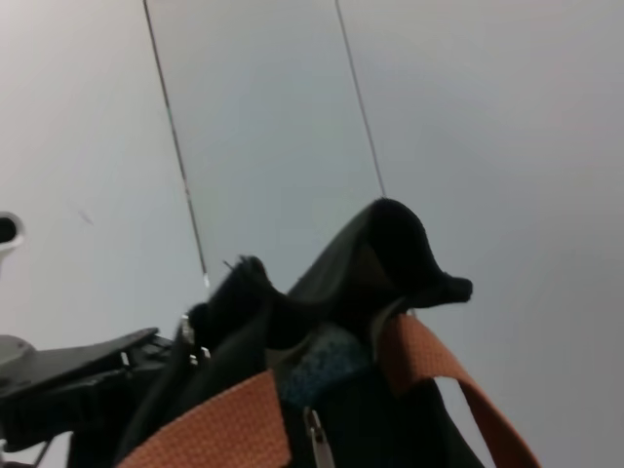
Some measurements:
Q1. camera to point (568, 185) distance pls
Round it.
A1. 19 in

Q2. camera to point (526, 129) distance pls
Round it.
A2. 20 in

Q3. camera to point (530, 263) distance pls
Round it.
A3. 20 in

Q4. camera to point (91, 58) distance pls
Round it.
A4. 32 in

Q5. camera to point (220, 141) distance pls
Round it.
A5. 32 in

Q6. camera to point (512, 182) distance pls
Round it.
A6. 20 in

